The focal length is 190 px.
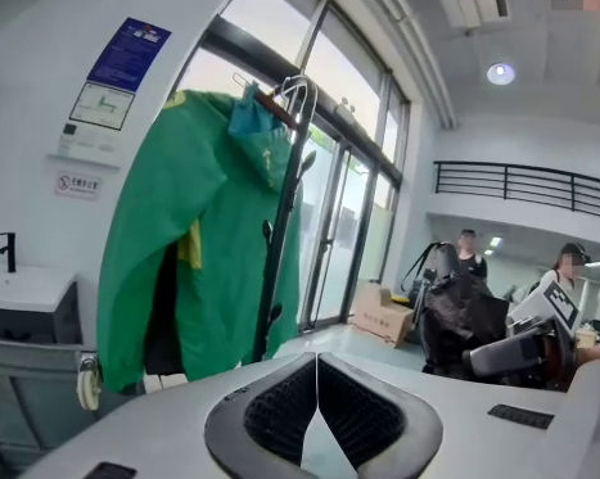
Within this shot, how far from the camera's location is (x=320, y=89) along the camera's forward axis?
1.910m

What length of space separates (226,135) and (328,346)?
7.436ft

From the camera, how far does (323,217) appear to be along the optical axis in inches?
86.98

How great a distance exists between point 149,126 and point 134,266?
0.762 ft

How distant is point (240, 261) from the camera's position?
17.63 inches

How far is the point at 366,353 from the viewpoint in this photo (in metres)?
1.953

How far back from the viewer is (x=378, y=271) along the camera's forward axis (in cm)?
326.6

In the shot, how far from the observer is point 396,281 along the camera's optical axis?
316.9 cm

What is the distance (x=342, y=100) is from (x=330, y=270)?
83.68 inches

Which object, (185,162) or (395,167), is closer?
(185,162)

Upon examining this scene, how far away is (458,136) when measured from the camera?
3561mm

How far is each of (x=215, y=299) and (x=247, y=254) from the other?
0.424 ft

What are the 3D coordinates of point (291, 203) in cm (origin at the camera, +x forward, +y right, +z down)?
(37.4, -1.8, -7.0)

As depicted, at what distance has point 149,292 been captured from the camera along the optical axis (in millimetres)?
275

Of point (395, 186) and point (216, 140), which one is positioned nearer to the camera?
point (216, 140)

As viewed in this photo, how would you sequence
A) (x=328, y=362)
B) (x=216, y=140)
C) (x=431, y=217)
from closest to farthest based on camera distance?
1. (x=328, y=362)
2. (x=216, y=140)
3. (x=431, y=217)

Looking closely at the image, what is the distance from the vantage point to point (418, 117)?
328.0 cm

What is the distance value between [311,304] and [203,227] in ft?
6.867

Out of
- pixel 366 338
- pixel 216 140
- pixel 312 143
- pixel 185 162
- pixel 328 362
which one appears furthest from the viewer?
pixel 366 338

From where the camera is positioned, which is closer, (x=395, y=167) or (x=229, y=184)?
(x=229, y=184)

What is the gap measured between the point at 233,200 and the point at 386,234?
334.0 centimetres

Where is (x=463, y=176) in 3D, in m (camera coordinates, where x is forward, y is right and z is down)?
(3.411, 3.546, -1.479)

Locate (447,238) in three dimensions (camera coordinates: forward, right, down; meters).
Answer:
(4.364, 3.904, -0.109)
